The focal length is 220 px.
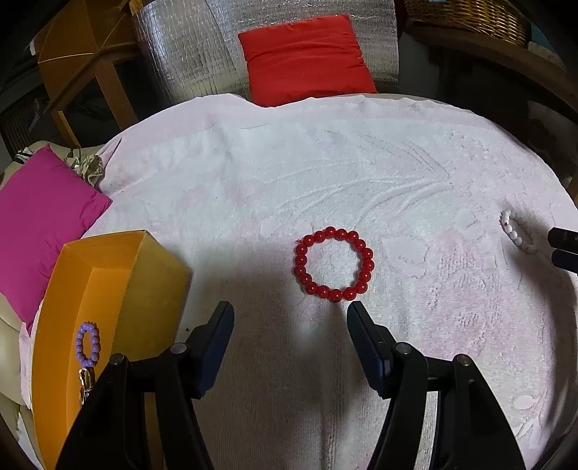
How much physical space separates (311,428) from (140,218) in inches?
12.88

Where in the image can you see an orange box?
(90, 310)

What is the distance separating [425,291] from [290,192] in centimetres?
15.9

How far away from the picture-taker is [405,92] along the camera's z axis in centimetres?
69.7

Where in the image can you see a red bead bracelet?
[333, 263]

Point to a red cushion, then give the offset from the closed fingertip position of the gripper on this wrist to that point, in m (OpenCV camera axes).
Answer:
[303, 58], offset (0.048, -0.634, 0.379)

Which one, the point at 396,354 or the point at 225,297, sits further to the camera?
the point at 225,297

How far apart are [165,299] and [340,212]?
164mm

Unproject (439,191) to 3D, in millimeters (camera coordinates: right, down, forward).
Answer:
(159, -60, 189)

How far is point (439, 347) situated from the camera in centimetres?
11.2

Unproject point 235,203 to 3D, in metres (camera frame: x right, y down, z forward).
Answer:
(-0.058, -0.049, 0.235)

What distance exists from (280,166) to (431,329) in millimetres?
236

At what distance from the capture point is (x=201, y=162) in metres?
0.34

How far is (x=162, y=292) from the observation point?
0.481 ft

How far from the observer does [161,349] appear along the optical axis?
136 millimetres

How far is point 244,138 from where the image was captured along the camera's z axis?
0.35 m

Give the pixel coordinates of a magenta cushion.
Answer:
(39,209)

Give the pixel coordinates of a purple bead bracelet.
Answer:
[87,343]

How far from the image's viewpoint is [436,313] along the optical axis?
12.6 centimetres

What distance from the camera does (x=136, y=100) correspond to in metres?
0.57

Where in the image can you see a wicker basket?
(469, 18)

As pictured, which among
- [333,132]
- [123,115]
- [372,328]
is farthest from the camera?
[123,115]

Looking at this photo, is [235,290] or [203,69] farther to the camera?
[203,69]
